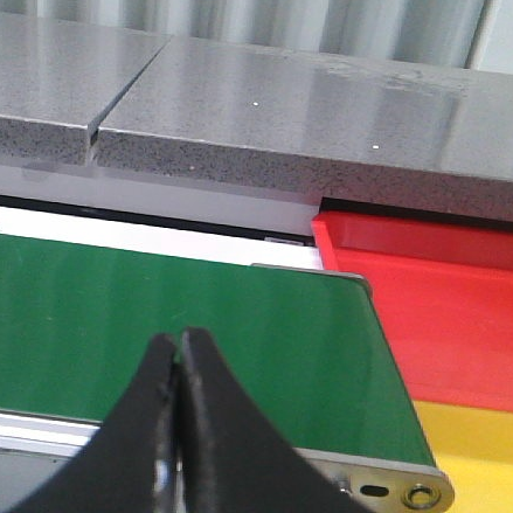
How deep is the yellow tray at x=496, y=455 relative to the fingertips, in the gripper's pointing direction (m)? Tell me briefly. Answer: About 0.170 metres, forward only.
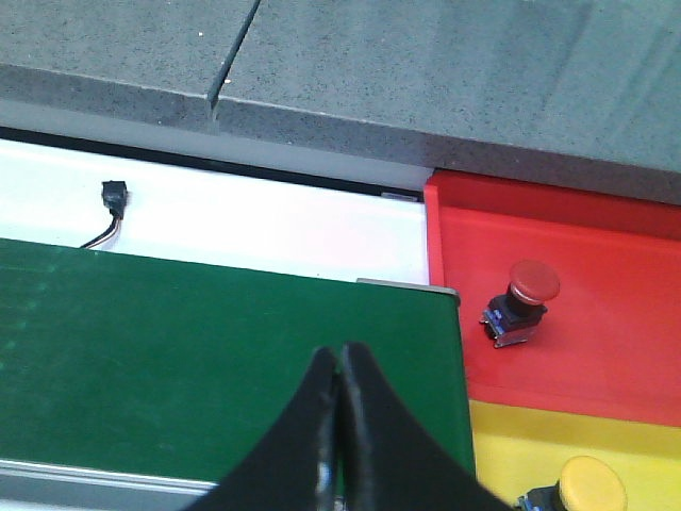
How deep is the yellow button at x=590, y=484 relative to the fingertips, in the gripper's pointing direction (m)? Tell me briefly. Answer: About 0.137 metres, forward only.
